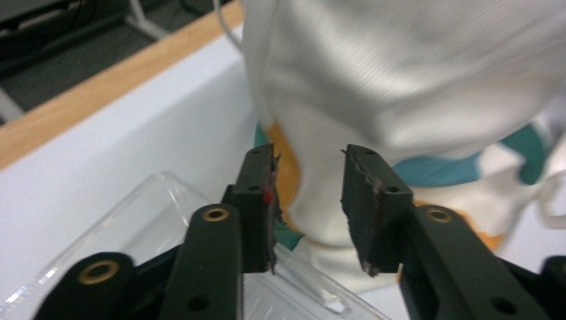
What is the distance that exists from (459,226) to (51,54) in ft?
6.246

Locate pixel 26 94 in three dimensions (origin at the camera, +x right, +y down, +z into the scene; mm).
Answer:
(-1122, -290, 1255)

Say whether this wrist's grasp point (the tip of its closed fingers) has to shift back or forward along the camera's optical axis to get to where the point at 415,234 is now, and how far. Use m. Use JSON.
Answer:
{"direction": "back", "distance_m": 0.045}

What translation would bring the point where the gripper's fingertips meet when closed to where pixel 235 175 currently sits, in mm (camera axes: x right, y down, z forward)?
(-51, 6, 139)

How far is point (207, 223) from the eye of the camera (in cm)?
6.9

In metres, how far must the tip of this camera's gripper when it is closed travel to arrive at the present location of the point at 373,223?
0.039

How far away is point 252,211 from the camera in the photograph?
0.256ft

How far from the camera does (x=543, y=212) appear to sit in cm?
22.0

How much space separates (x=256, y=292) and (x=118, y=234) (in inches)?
4.58

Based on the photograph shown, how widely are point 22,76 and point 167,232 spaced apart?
1.637 metres

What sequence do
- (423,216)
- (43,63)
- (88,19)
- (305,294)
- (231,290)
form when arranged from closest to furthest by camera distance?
(231,290)
(423,216)
(305,294)
(43,63)
(88,19)

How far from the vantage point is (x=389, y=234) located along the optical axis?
0.078 metres

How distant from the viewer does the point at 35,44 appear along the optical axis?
4.835ft

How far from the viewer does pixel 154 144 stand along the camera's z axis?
0.274 meters

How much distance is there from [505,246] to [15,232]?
371 mm

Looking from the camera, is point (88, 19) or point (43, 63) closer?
point (43, 63)

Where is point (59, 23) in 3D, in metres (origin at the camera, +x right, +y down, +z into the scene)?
(-1.227, -0.753, 1.577)

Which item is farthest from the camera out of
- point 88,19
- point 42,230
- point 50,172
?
point 88,19

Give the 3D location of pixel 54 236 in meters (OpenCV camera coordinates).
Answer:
(-0.175, 0.058, 0.220)

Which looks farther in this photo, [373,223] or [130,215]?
[130,215]

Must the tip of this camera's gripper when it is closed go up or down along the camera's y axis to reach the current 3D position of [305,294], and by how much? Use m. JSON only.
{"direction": "down", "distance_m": 0.083}

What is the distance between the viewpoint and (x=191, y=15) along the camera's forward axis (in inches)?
65.94

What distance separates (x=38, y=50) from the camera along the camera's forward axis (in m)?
1.459

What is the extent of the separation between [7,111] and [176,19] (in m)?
0.929

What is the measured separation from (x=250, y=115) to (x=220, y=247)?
0.804ft

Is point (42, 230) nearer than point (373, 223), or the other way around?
point (373, 223)

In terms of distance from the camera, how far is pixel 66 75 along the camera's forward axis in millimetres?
1337
